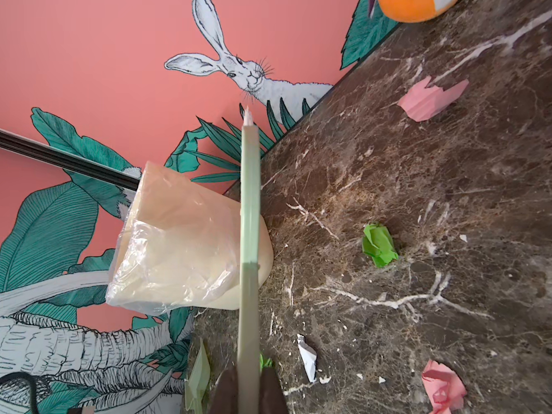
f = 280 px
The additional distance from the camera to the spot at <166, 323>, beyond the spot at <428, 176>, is 0.481 m.
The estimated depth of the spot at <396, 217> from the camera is 0.359 m.
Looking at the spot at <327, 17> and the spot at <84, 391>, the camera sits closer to the spot at <327, 17>.
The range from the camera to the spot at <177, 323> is 0.841 m.
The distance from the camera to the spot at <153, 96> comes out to 0.628 m.
